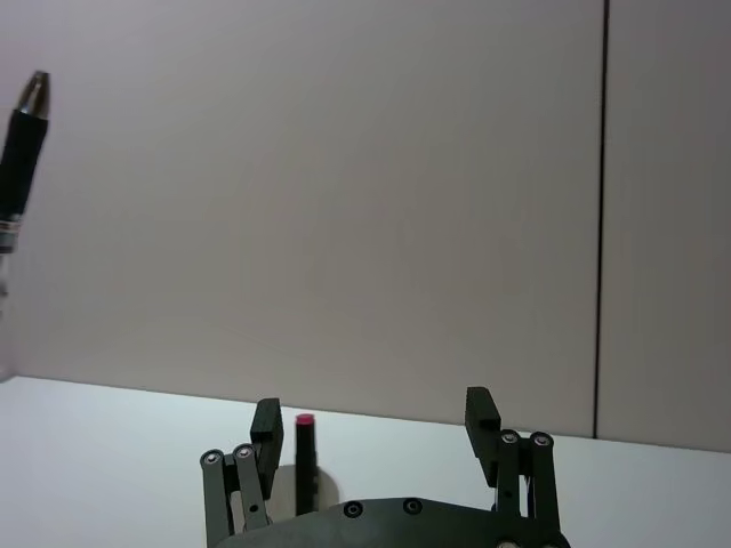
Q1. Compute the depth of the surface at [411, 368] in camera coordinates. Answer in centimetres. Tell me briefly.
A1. Looking through the camera, the surface at [411, 368] is about 52.4 centimetres away.

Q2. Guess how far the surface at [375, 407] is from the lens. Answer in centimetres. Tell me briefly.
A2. The estimated depth of the surface at [375, 407] from the camera is 56.2 centimetres.

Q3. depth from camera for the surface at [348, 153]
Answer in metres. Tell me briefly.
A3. From where the picture was taken, the surface at [348, 153] is about 0.458 metres away.

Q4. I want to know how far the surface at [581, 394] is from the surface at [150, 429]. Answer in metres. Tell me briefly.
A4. The surface at [150, 429] lies at a distance from the surface at [581, 394] of about 0.538 metres.

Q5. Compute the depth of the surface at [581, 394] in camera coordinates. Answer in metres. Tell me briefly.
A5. The surface at [581, 394] appears at a camera distance of 0.467 metres.

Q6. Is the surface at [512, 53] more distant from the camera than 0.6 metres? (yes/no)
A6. No

